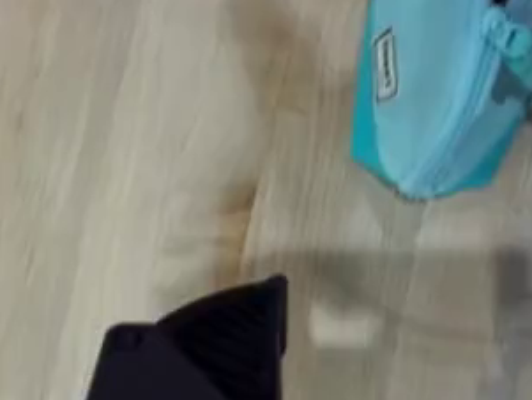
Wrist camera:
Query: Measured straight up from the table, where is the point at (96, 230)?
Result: Its height is 0.0 cm.
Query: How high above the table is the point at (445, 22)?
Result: It's 8.3 cm up.
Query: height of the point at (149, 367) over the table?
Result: Its height is 23.8 cm.
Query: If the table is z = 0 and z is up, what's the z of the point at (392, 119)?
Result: It's 4.4 cm up.
